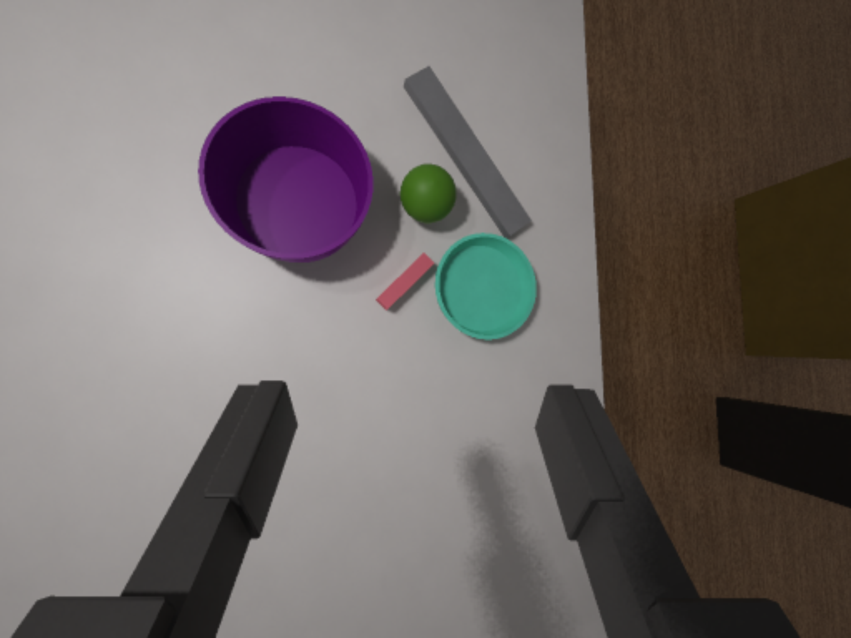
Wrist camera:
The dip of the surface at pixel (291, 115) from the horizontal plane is 83°.
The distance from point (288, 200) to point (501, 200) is 22.3 cm.
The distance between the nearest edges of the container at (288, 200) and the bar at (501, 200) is 10.3 cm.
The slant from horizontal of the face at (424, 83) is 0°.
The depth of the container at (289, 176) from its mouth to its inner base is 5.8 cm.
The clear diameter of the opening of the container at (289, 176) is 13.1 cm.
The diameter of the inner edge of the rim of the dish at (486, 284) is 10.5 cm.
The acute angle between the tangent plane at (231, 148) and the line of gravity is 9°.
